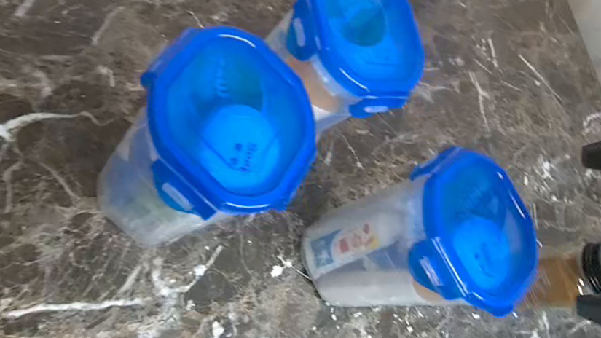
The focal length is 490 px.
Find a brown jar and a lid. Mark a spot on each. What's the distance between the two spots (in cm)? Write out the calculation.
Brown jar: at (593, 269), depth: about 39.7 cm
Lid: at (229, 102), depth: about 23.0 cm
Gap across the image: about 31.4 cm
Depth gap = 39.7 - 23.0 = 16.7 cm
Distance = sqrt(gap across the image^2 + depth gap^2) = sqrt(31.4^2 + 16.7^2) = 35.6 cm
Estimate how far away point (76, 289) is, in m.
0.31
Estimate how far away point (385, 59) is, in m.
0.29
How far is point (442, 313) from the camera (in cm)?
44.1
